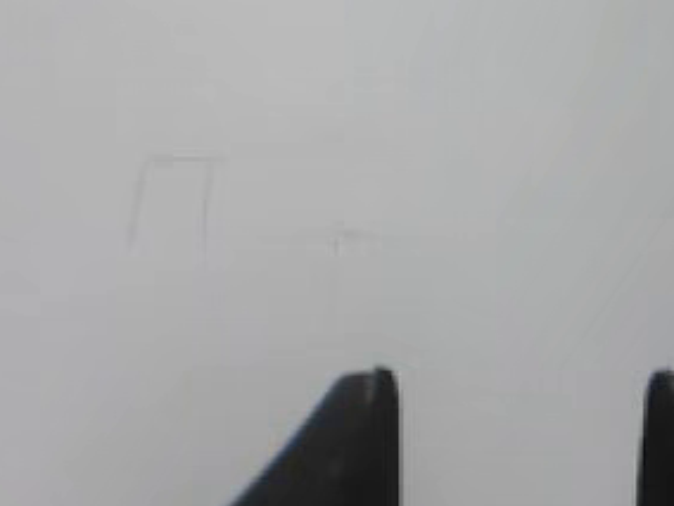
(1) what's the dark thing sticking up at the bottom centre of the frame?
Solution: a gripper finger
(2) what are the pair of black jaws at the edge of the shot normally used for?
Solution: gripping and picking things up
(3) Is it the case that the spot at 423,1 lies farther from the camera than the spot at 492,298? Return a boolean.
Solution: true
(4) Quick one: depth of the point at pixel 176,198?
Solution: 453 mm
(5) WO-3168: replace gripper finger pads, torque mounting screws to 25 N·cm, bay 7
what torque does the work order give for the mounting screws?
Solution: 25 N·cm
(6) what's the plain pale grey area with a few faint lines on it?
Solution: It's a smooth, light grey surface, but I can't tell what it belongs to.
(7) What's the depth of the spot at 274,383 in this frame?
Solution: 403 mm
